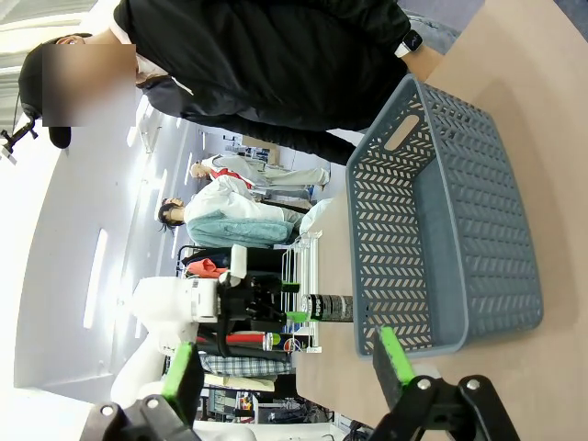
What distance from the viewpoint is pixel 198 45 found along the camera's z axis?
0.609 metres

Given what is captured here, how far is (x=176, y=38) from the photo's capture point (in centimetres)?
59.5

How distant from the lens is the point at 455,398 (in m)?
0.089

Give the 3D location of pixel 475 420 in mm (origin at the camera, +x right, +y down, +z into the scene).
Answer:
(56, 57, 78)

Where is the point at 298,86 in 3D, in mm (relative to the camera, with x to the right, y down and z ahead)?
(20, -318, 693)

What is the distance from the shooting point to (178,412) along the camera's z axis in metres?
0.102

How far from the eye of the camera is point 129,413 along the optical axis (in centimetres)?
8.9

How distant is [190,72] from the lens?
25.61 inches

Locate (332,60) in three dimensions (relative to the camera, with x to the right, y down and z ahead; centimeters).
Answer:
(9.3, -36.9, 65.7)

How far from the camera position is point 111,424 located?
85 mm

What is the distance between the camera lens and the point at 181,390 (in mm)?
111

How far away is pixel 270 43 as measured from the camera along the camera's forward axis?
0.628 meters
